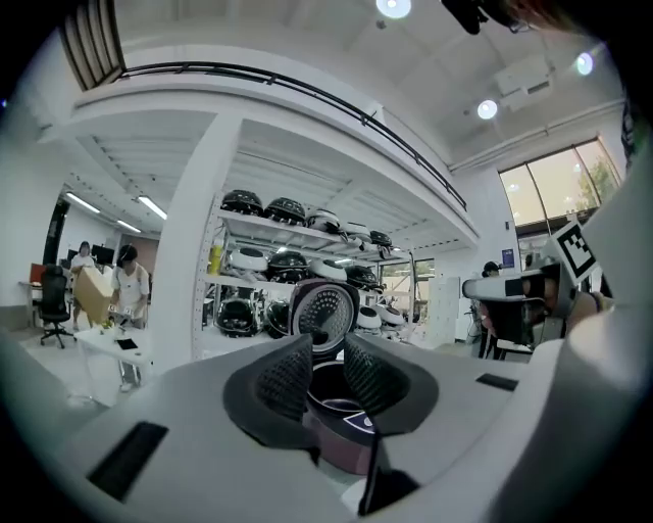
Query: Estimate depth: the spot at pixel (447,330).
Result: about 3.26 meters
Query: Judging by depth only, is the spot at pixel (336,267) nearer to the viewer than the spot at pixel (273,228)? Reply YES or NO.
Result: NO
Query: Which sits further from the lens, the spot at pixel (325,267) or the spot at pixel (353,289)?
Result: the spot at pixel (325,267)
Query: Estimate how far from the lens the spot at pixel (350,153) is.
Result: about 1.30 meters
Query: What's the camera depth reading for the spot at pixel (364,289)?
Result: about 1.30 meters
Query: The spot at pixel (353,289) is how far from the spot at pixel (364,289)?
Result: about 0.81 meters
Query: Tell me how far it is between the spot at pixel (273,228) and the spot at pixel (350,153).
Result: about 1.02 meters
